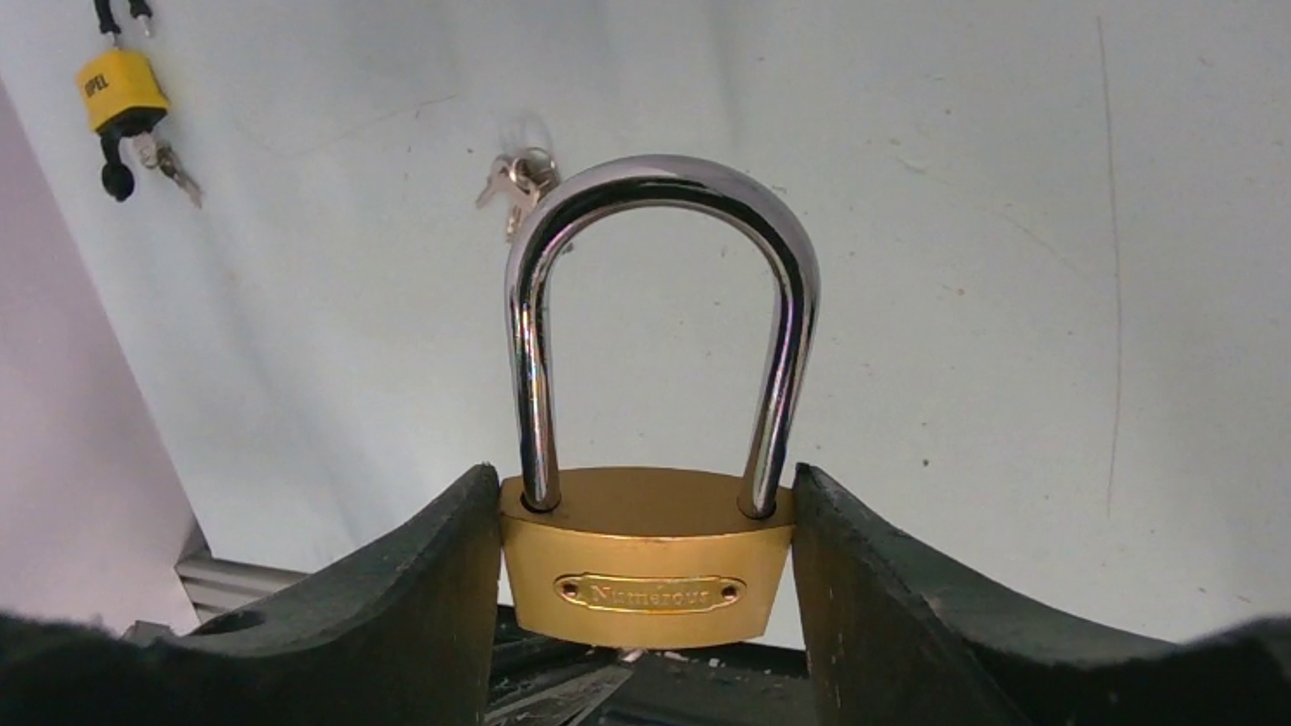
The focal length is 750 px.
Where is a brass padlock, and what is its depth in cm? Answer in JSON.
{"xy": [645, 546], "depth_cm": 14.0}
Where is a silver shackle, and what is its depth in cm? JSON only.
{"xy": [687, 182], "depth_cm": 11.4}
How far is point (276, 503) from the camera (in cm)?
57.4
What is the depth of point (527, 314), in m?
0.124
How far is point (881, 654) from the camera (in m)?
0.087
